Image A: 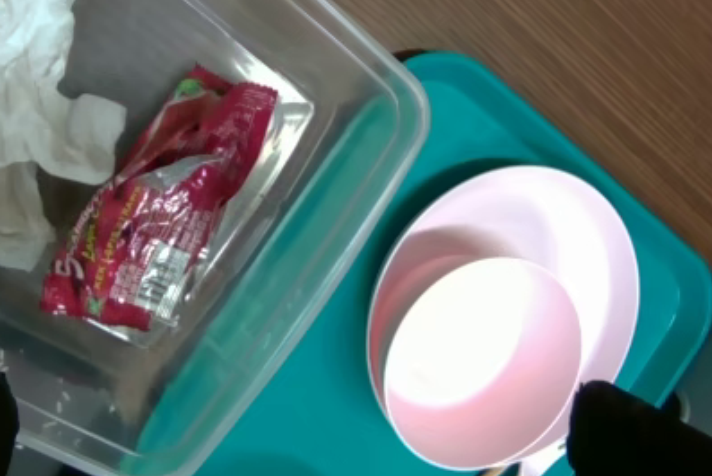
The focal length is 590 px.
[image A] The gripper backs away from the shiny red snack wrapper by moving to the right.
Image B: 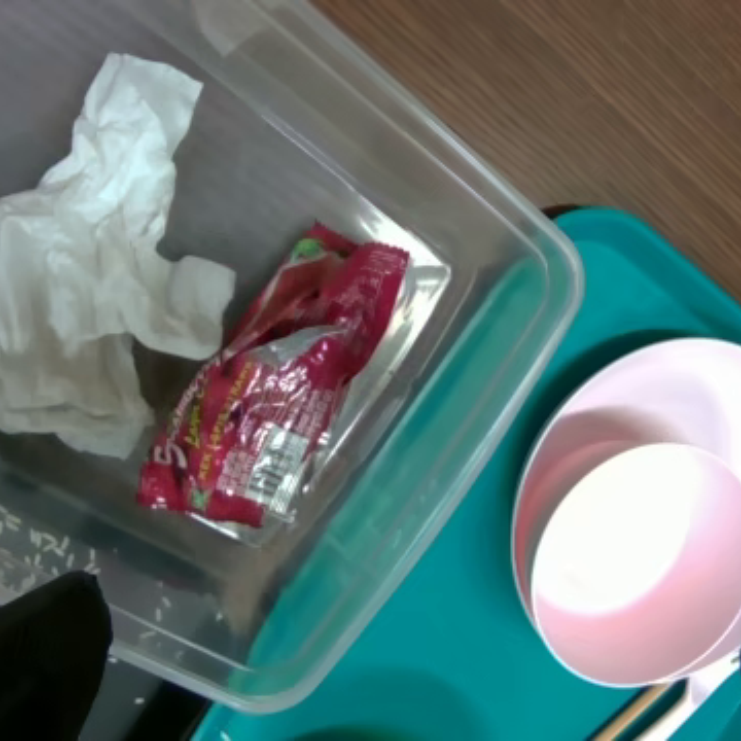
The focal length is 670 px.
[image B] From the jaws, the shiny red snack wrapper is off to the left as seen in the photo.
